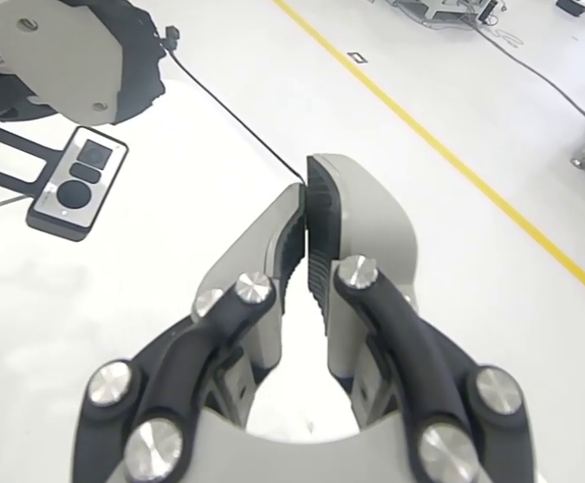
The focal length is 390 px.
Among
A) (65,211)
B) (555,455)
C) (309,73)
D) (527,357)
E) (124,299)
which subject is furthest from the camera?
(309,73)

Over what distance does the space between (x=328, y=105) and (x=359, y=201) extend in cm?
209.1

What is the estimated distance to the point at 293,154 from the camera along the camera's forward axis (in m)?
1.720

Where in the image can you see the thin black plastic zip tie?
(235, 116)

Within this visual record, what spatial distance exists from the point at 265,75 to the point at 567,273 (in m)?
1.864

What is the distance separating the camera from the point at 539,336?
161.9 centimetres

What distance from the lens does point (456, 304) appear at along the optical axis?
1561mm

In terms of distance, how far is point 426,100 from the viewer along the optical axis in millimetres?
2486

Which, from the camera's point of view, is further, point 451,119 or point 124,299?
point 451,119

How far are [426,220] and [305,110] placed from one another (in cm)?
82.3

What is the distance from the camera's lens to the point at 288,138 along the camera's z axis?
1769 mm

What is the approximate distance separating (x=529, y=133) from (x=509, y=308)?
1.778 metres

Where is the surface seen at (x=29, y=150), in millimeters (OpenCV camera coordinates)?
(-162, -58, 236)

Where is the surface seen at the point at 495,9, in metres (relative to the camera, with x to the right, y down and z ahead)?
(2.507, -2.854, 4.262)

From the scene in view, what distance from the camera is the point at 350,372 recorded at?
0.099 m

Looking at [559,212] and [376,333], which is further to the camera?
[559,212]

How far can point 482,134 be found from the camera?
97.63 inches

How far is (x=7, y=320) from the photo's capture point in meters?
0.362
